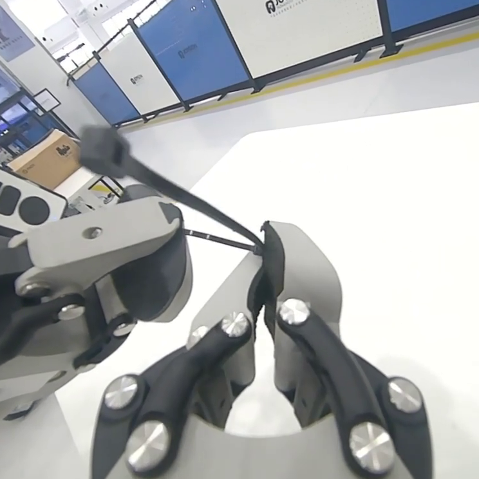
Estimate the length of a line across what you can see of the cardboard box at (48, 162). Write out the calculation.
Actual size ≈ 21.2 cm
Opposite edges: (36, 145), (62, 181)
Size in pixels = sqrt((62 - 36)^2 + (181 - 145)^2) = 44 px
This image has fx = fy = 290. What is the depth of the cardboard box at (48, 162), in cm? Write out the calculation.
Distance from the camera = focal length * actual size / size in pixels = 290 * 21.2 / 44 = 139.7 cm
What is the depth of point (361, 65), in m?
2.098
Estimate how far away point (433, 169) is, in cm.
32.9
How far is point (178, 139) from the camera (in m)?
2.933
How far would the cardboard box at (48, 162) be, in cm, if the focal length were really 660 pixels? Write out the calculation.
Distance from the camera = focal length * actual size / size in pixels = 660 * 21.2 / 44 = 318.0 cm
